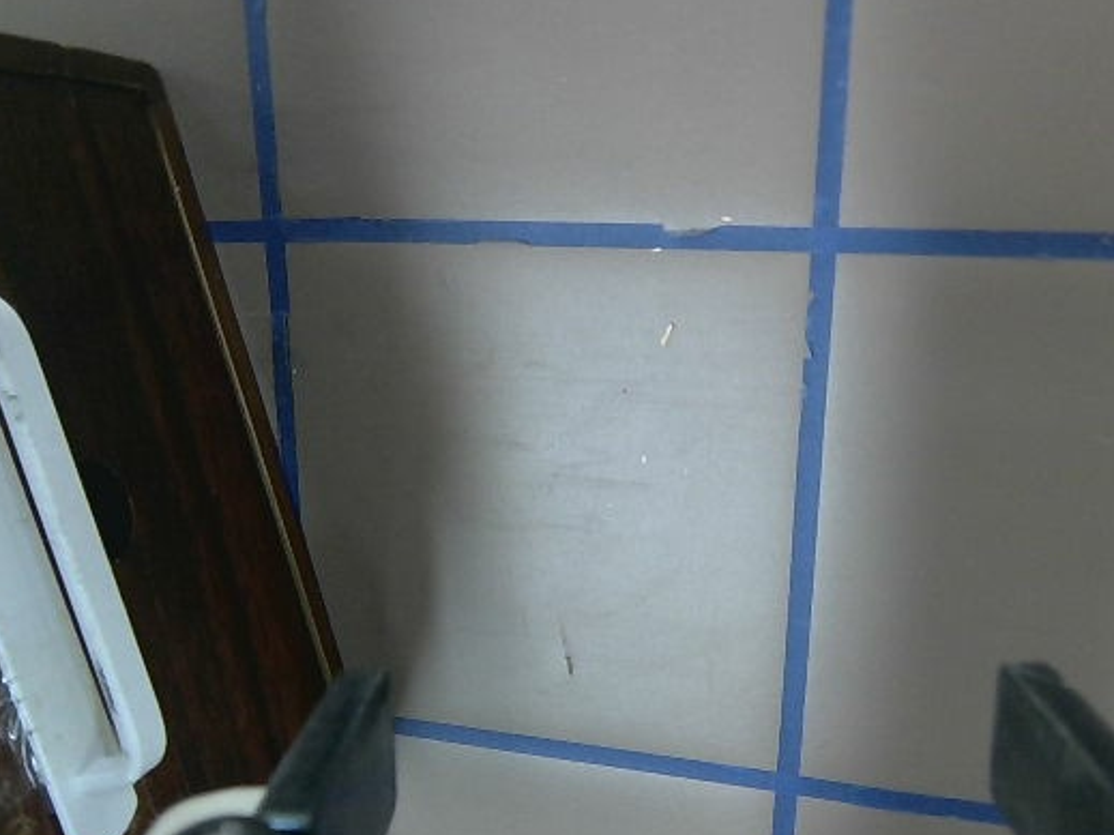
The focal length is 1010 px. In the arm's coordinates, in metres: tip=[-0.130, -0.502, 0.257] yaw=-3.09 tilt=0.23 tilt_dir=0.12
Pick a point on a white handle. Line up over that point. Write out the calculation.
White handle: pixel (93, 745)
Going straight down, the gripper lands at: (808, 404)
Error right in the picture ≈ -0.215 m
Error up in the picture ≈ -0.090 m
Picture right, in the arm's axes = (cos(yaw), sin(yaw)) = (cos(-3.09), sin(-3.09)) = (-0.999, -0.052)
Picture up, in the arm's axes = (-sin(yaw), cos(yaw)) = (0.052, -0.999)
Move = error right · picture right + error up · picture up = -0.215 · (-0.999, -0.052) + (-0.090) · (0.052, -0.999) = (0.210, 0.101) m
Target = tip + move = (-0.130, -0.502) + (0.210, 0.101) = (0.080, -0.401) m
Length of the move = √(0.210² + 0.101²) = 0.233 m
Lined up to begin with (within 0.02 m)? 0.233 ≥ 0.02, so no
